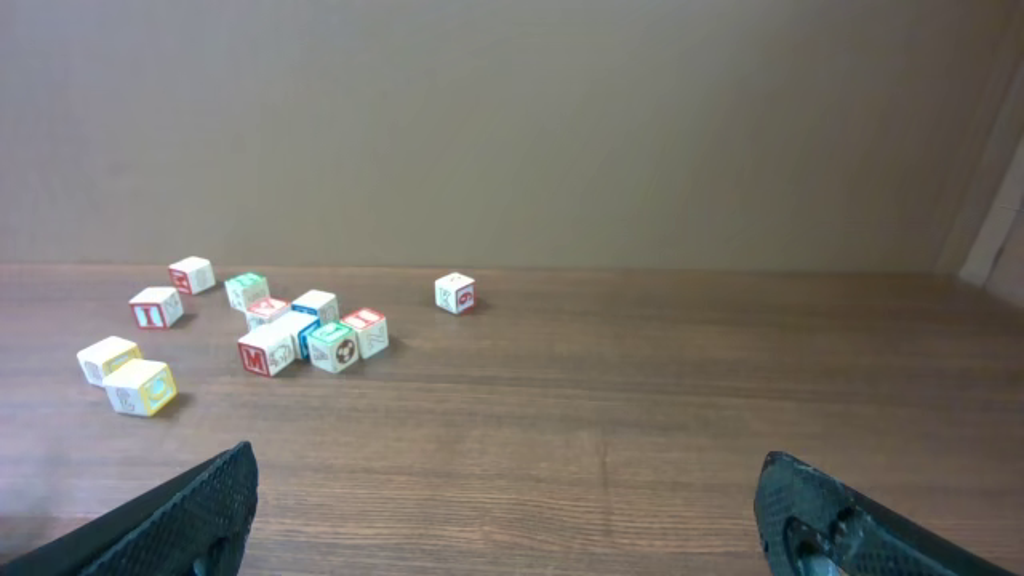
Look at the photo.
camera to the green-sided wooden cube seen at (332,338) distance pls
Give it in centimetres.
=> 43.0 centimeters
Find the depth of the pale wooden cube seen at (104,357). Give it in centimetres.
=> 40.5 centimeters
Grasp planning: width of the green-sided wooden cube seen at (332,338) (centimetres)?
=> 3.9 centimeters
